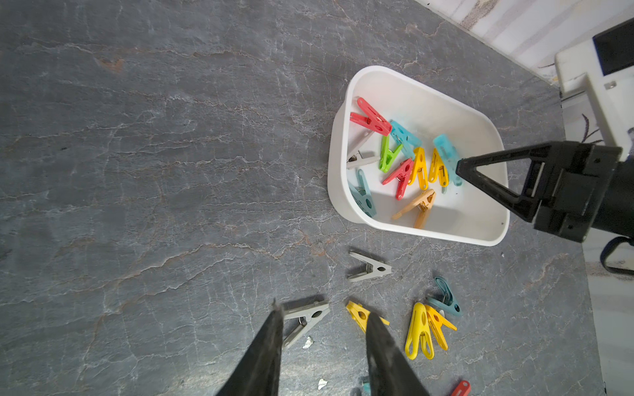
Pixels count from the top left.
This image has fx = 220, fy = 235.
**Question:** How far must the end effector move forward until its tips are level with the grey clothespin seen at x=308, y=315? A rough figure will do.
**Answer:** 8 cm

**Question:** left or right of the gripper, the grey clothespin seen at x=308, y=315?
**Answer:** Left

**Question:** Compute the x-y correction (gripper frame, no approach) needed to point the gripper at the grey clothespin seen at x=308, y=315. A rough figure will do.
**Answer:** Left 1 cm, down 11 cm

